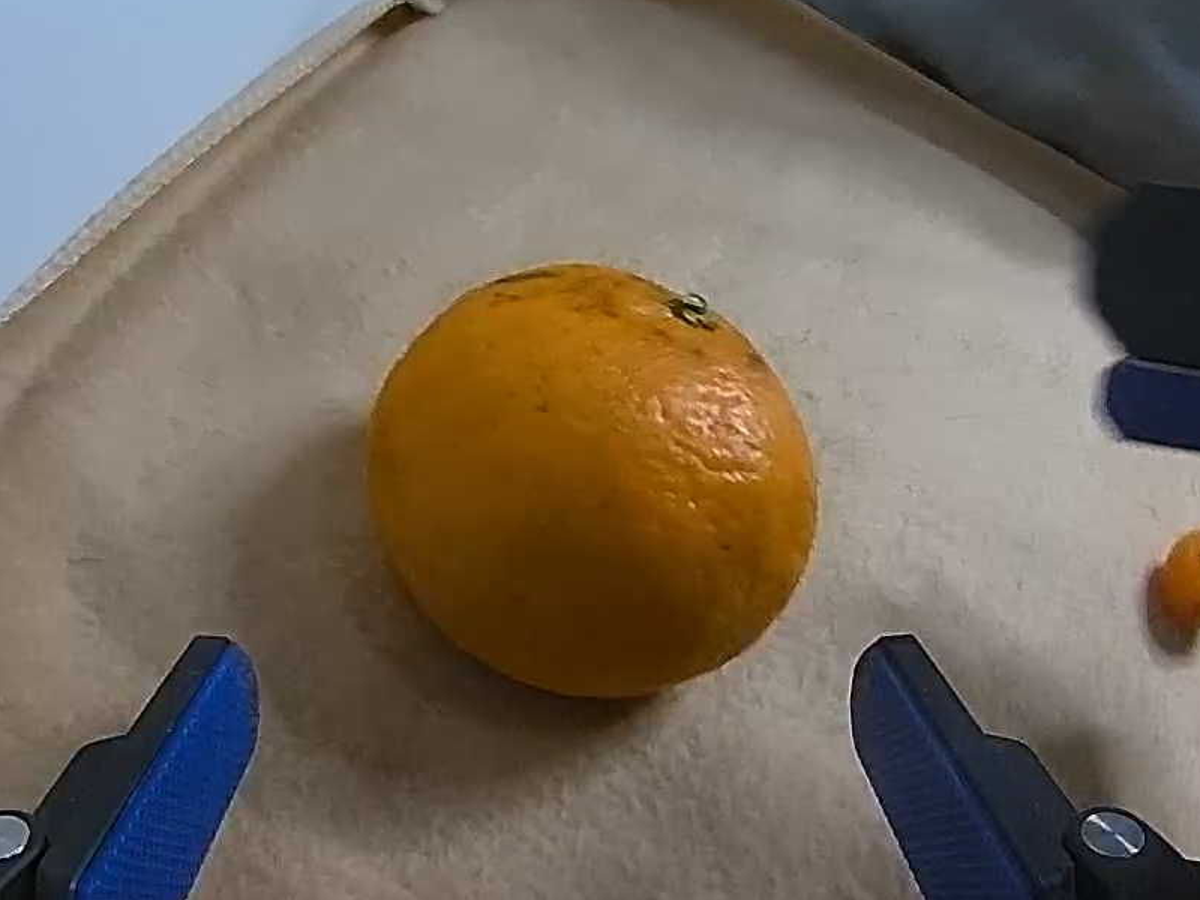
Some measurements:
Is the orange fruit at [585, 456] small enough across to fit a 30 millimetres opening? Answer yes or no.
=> No.
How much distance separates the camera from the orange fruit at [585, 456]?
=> 118 millimetres.
